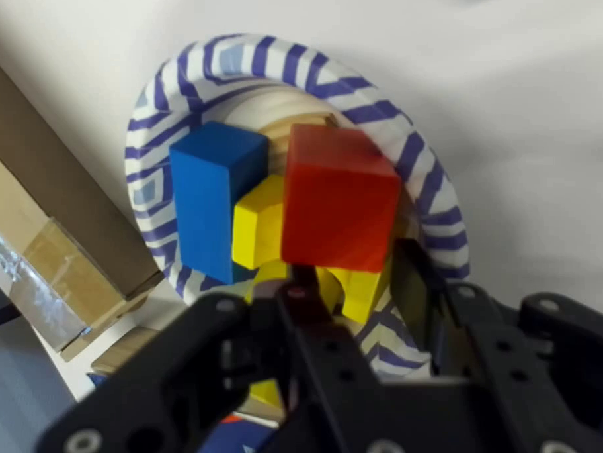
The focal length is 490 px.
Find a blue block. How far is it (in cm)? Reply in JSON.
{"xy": [205, 208], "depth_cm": 19.1}
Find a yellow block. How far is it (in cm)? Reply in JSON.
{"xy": [363, 297], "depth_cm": 16.5}
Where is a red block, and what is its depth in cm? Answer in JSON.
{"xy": [340, 204], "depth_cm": 14.2}
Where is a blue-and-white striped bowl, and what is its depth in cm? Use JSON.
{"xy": [145, 169], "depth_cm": 20.2}
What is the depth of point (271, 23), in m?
0.185
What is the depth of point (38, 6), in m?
0.253
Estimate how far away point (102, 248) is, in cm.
25.2
